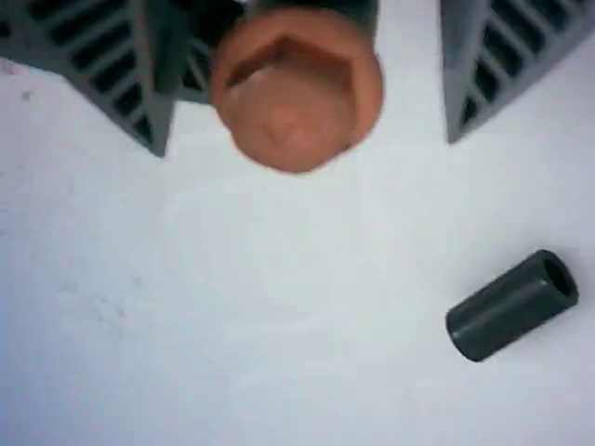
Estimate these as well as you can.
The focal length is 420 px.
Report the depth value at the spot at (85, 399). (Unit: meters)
Roughly 0.211 m
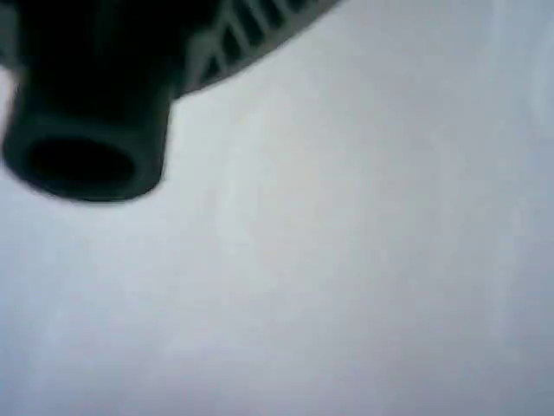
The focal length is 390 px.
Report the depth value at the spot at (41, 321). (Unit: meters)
Roughly 0.237 m
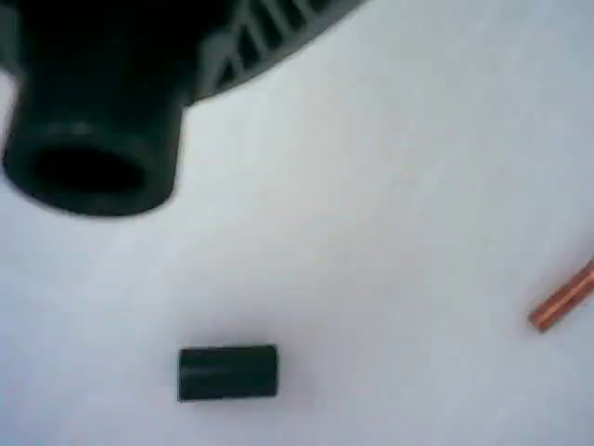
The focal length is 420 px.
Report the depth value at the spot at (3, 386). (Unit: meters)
Roughly 0.298 m
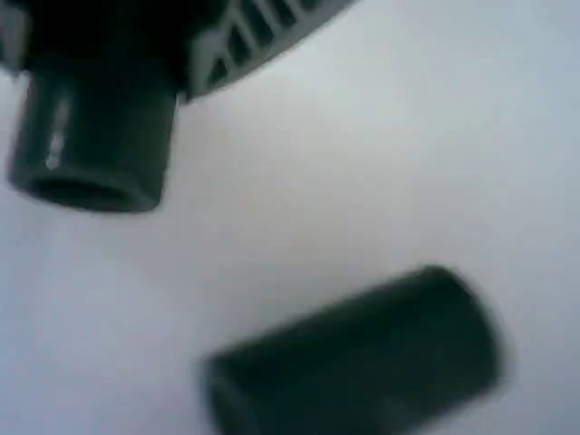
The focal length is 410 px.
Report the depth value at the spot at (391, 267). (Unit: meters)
Roughly 0.150 m
